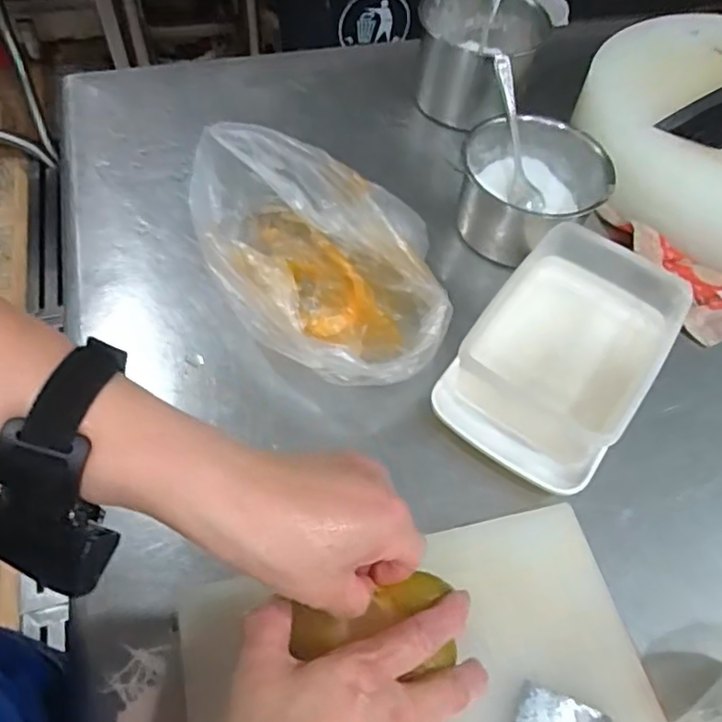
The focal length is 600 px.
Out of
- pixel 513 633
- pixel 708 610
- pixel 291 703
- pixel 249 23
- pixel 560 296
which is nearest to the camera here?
pixel 291 703

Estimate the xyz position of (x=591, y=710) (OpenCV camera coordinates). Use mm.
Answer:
(138, 209, 360)

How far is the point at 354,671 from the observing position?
0.28 meters

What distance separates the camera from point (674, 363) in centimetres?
52.5

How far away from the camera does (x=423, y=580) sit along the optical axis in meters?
0.34

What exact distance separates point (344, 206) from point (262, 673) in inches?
14.04

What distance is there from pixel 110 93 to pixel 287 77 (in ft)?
0.66

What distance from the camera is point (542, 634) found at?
376 mm

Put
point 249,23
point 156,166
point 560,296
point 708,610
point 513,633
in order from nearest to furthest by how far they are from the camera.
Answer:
point 513,633, point 708,610, point 560,296, point 156,166, point 249,23

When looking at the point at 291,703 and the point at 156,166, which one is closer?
the point at 291,703

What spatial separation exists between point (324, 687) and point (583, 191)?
0.49 meters

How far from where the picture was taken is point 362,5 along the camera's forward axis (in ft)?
4.83

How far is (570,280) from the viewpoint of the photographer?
0.55 metres

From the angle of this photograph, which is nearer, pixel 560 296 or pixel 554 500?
pixel 554 500

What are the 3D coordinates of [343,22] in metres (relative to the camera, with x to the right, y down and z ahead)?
(-0.046, -0.868, 1.542)

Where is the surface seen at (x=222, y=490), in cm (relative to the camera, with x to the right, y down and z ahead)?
(-6.0, 5.6, 25.9)

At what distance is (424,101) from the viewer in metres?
0.70

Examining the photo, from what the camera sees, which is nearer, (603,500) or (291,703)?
(291,703)

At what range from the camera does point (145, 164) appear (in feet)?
2.03

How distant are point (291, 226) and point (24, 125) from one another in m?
2.02

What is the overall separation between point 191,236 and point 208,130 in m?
0.10

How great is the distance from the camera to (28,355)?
26.8 cm

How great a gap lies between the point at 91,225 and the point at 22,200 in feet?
4.99
